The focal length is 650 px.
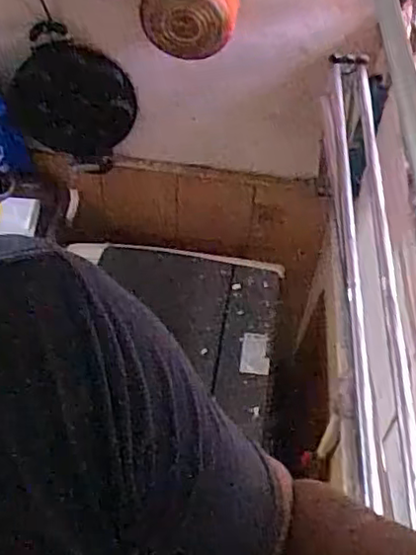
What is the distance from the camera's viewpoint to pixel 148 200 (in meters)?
1.70

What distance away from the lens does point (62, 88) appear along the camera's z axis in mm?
1503

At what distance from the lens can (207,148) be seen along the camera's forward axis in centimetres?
163.8

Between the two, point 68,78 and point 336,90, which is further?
point 68,78

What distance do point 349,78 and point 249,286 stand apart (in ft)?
1.69

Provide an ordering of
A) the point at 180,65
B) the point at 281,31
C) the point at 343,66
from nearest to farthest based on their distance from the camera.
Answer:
1. the point at 343,66
2. the point at 281,31
3. the point at 180,65

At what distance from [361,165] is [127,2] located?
1.983ft

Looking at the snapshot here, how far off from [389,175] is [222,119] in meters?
0.47

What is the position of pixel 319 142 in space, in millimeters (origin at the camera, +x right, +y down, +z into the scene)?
(259, -313, 1497)

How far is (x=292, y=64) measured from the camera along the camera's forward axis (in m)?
1.44

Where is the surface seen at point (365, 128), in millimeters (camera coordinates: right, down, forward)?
(333, -315, 1364)

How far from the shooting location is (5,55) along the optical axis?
1.45 meters

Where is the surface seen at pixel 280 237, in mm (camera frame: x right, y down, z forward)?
(184, -102, 1650)

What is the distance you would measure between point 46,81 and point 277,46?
52.5 centimetres

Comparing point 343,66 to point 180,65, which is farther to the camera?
point 180,65

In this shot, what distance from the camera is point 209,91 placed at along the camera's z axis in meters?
1.53

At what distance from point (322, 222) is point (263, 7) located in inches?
20.04

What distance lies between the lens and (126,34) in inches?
55.69

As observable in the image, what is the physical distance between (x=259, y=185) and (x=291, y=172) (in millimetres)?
91

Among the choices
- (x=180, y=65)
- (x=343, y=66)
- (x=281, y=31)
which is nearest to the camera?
(x=343, y=66)

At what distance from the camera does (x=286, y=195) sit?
162.5cm

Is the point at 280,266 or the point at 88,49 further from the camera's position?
the point at 280,266

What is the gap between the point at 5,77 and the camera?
4.848ft
